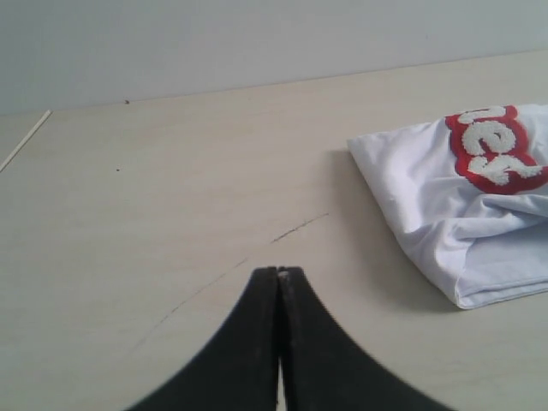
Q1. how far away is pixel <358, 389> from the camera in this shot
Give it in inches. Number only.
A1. 2.5

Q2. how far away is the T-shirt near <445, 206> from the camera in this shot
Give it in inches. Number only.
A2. 14.0

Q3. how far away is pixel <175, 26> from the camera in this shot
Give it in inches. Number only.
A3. 23.8

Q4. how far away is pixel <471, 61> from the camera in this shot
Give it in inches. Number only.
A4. 25.4

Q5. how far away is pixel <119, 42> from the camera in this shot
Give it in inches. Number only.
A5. 24.2

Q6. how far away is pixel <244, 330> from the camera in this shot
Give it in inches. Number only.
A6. 3.3

